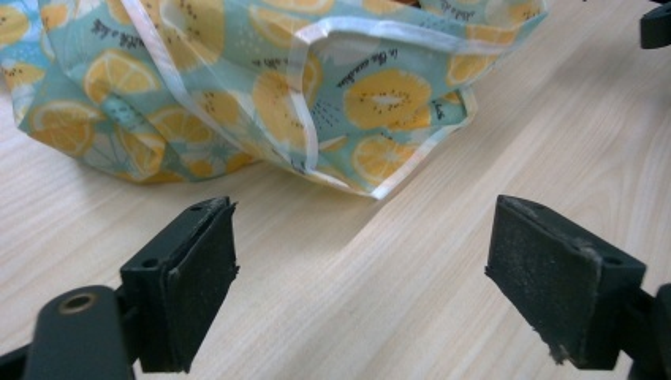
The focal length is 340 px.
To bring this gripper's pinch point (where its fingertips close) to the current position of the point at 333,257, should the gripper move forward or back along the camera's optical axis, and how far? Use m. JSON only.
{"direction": "forward", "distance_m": 0.065}

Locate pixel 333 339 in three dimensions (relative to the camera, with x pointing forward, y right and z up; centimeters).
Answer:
(15.3, -0.1, -6.7)

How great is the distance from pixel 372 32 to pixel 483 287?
135mm

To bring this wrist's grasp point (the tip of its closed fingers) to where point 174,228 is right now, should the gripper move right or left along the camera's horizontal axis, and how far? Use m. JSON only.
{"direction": "left", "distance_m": 0.046}

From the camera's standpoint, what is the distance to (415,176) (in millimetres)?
215

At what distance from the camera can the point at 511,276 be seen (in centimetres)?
8.7

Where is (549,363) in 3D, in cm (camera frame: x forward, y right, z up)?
(15.2, 9.6, -7.7)

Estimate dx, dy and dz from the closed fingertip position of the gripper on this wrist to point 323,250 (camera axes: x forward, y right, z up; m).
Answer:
(0.067, -0.016, -0.024)

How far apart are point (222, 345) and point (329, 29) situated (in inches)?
5.71

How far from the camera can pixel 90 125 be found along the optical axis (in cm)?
17.5

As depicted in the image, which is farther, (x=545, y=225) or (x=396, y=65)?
(x=396, y=65)

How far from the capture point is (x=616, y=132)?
0.829 ft

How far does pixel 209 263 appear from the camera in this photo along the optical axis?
3.24 inches

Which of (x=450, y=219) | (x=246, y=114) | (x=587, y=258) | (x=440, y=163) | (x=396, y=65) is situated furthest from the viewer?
(x=440, y=163)

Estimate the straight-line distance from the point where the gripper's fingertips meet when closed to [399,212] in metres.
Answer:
0.09

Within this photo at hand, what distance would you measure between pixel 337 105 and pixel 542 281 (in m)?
0.14

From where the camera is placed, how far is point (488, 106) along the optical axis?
10.35 inches

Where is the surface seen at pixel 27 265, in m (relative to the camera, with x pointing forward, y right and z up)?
(0.166, -0.150, -0.036)

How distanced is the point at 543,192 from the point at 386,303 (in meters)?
0.13

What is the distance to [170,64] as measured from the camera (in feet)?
0.47

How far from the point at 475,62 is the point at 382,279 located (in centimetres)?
12.4

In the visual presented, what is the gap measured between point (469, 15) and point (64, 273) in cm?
27.8

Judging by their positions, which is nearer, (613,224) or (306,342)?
(306,342)

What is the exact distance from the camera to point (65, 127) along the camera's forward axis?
17.7 centimetres

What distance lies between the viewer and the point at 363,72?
16.9cm

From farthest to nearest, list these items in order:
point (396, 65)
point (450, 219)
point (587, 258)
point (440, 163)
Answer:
point (440, 163) > point (450, 219) > point (396, 65) > point (587, 258)

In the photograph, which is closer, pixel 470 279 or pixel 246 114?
pixel 246 114
